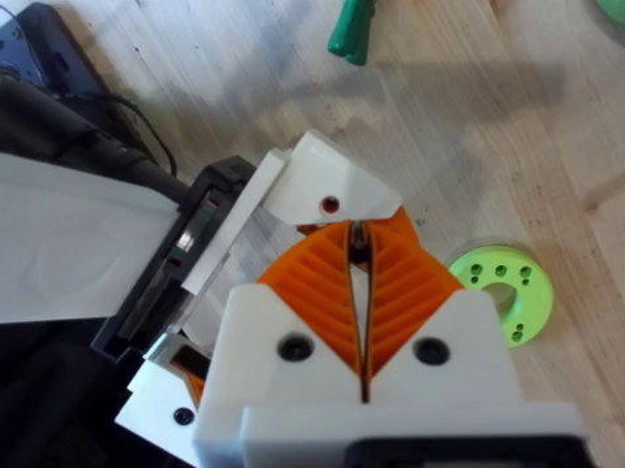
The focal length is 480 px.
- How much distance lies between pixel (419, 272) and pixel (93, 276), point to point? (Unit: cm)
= 12.9
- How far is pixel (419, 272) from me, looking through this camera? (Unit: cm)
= 14.7
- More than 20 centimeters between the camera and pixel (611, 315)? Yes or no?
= Yes
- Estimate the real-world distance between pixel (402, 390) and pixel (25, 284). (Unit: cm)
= 13.9
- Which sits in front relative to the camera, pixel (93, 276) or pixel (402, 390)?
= pixel (402, 390)
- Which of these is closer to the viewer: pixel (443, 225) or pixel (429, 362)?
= pixel (429, 362)
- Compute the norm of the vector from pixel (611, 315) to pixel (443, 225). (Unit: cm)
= 16.3
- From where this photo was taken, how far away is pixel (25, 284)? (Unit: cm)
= 17.4
